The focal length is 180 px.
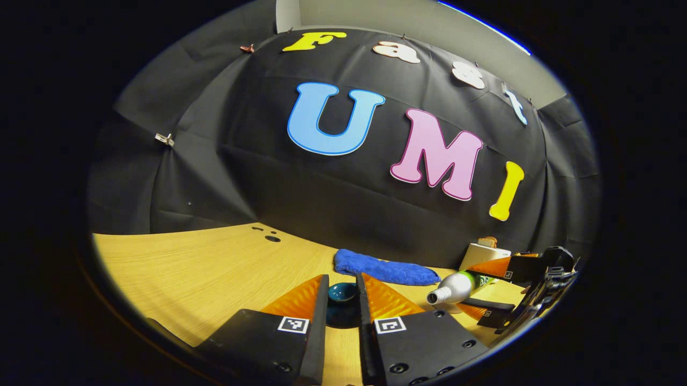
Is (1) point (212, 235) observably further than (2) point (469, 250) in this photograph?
No

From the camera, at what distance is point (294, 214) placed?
0.625 meters

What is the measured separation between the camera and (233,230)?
1.553 ft

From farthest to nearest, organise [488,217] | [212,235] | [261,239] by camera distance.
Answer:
[488,217] → [261,239] → [212,235]

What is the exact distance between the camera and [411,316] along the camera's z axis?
2.49 inches

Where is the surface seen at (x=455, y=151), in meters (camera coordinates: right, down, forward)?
(0.438, -0.208, 0.532)

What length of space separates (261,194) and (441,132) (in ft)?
2.488

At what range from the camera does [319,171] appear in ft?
1.916

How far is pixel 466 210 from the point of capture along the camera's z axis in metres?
0.550

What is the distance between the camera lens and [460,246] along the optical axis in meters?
0.574

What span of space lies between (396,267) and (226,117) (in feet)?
2.972

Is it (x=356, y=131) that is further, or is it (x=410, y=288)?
(x=356, y=131)

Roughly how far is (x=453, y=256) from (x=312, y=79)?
104.4 cm

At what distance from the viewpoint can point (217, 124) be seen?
499 millimetres

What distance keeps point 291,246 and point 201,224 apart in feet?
1.412

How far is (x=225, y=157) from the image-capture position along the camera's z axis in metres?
0.557

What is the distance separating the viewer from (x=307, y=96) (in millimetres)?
555

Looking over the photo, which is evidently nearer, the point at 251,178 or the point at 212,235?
the point at 212,235

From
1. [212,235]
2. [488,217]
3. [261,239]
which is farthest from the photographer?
[488,217]

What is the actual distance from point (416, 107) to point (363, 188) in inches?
17.42

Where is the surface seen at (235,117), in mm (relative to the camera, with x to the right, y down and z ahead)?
(-445, -389, 540)

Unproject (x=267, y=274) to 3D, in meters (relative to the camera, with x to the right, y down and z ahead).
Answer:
(-0.148, 0.167, 0.286)

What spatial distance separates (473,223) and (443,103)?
599 millimetres
